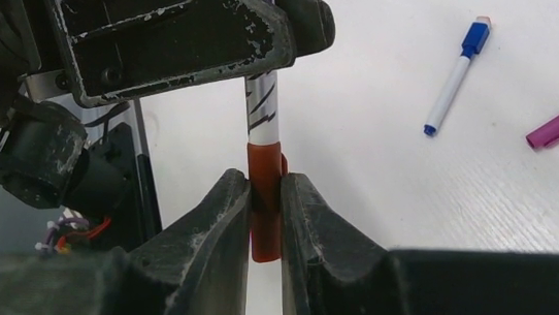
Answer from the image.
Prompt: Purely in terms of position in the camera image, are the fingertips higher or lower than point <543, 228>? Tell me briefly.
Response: In the camera image, the fingertips appear higher than point <543, 228>.

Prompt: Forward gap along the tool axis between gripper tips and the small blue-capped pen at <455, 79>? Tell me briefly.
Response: 174 mm in the pointing direction.

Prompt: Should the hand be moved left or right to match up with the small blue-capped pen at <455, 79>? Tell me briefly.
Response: Looks like right.

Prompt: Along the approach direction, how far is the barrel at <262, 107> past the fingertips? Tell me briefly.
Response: 9 mm.

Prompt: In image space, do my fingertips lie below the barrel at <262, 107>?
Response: Yes.

